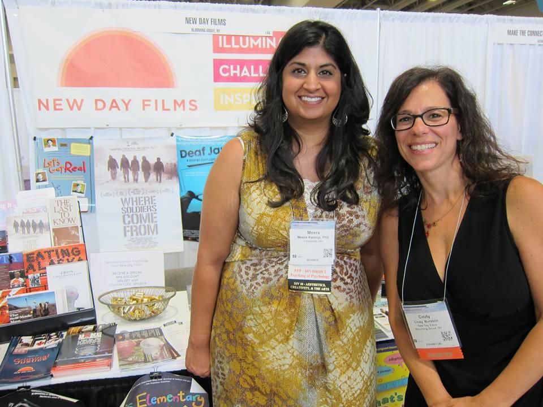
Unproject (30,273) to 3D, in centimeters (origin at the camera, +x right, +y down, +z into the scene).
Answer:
(-107, 31, 177)

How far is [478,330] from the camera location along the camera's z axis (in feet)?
3.31

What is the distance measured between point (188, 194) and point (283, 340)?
50.0 inches

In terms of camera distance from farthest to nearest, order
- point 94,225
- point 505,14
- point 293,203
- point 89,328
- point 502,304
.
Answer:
point 505,14 > point 94,225 > point 89,328 > point 293,203 > point 502,304

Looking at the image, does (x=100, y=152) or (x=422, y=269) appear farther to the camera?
(x=100, y=152)

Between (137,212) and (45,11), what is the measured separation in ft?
3.48

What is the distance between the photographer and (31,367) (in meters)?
1.48

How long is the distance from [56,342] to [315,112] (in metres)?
1.41

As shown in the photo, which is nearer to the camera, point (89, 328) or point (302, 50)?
point (302, 50)

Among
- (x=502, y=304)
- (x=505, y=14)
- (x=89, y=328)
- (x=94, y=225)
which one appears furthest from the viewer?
(x=505, y=14)

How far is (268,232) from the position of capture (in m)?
1.12

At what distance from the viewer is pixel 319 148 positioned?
1239mm

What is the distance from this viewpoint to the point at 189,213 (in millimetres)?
2225

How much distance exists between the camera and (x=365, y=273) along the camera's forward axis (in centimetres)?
135

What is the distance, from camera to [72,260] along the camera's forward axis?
5.98 ft

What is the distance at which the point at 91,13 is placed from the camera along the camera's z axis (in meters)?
1.95

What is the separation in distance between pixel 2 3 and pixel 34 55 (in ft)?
0.85

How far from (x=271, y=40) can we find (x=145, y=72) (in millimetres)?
682

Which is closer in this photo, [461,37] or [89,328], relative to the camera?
[89,328]

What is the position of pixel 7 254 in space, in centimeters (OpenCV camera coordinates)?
(-117, 23, 176)

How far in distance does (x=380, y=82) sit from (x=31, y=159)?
6.34ft

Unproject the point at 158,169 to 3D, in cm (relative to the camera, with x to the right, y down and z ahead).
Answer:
(-61, -18, 217)

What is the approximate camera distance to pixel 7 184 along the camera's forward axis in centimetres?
203
